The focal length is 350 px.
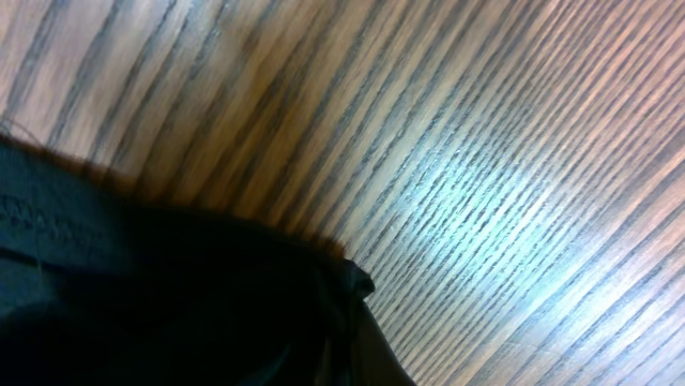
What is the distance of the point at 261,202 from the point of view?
8.3cm

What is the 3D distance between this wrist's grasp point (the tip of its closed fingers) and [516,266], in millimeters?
53

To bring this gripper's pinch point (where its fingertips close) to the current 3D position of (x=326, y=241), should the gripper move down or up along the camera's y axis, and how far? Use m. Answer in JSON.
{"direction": "up", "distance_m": 0.022}

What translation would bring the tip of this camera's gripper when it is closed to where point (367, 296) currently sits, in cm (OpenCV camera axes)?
(0.8, -0.6, 0.2)

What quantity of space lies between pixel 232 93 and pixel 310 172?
24mm

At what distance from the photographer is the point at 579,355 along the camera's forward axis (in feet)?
0.386

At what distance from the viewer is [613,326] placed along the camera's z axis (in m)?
0.114

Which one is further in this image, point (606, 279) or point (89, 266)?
point (606, 279)

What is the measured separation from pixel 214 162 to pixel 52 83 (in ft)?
0.112

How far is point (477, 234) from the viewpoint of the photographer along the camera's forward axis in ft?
0.309

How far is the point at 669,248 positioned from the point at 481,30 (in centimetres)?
9.1

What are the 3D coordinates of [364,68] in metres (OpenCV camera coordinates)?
(0.005, -0.027, 0.075)

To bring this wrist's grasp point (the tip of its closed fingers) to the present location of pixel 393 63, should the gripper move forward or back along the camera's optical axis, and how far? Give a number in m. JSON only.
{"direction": "back", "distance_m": 0.020}

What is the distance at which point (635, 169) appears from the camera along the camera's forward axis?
0.302 ft

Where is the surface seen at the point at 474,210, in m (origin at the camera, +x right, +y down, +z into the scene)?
(0.036, 0.005, 0.091)

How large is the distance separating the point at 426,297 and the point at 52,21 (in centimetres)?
10.7

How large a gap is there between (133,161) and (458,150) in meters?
0.075

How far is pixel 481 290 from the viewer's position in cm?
10.2

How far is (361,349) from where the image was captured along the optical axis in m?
0.065

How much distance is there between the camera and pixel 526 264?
0.328 ft

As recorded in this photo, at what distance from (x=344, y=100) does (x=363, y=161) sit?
0.59 inches

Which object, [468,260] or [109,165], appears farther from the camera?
[468,260]

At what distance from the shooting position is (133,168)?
7.7cm

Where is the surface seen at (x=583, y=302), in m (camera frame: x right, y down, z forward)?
(0.077, 0.035, 0.108)
